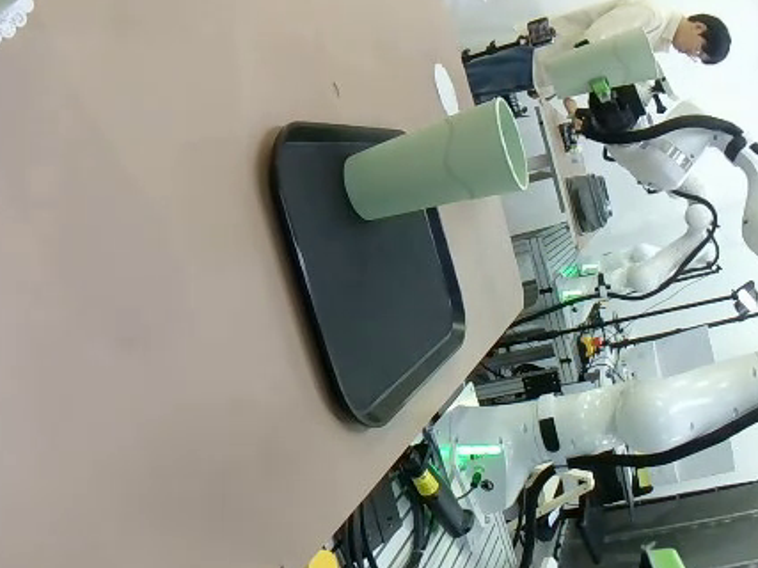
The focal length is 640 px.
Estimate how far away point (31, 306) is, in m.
0.24
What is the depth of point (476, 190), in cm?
53.9
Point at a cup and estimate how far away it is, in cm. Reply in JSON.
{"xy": [467, 158], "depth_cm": 52.0}
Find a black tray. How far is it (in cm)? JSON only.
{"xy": [380, 288], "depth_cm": 61.9}
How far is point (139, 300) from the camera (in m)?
0.31
